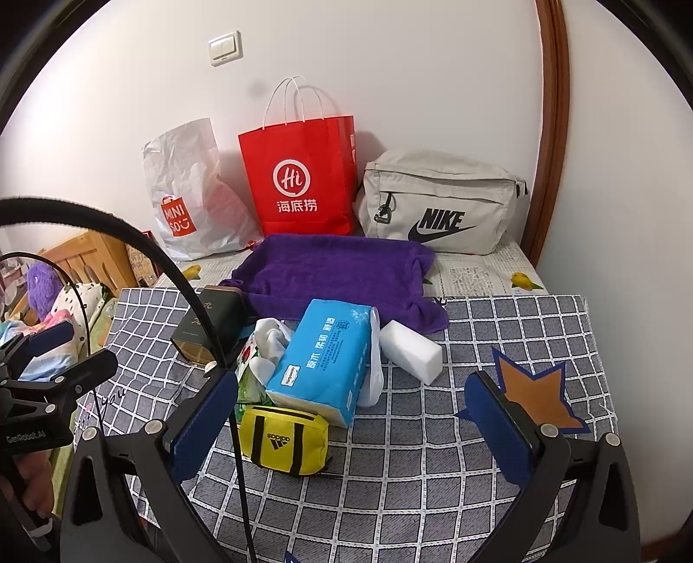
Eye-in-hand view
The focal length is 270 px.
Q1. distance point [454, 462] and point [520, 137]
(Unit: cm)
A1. ~70.5 cm

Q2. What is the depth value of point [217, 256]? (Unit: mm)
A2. ~604 mm

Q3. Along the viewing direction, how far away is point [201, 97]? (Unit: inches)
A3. ~18.4 in

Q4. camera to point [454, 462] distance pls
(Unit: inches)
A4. ~9.0 in

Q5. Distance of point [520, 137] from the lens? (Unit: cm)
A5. ~48.4 cm

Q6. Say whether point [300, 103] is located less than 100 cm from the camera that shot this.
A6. yes

